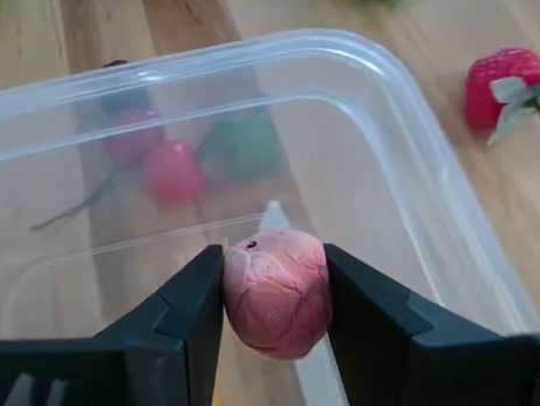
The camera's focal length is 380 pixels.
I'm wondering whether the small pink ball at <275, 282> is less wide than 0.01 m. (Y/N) N
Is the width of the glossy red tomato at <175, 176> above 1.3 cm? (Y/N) Y
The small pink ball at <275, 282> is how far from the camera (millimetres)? 84 mm, roughly.
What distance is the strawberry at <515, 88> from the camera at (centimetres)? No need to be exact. Roughly 14 cm.
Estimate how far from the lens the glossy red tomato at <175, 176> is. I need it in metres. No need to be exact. Depth: 0.16 m.
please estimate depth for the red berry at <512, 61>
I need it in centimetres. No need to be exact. The red berry at <512, 61> sits about 15 cm away.
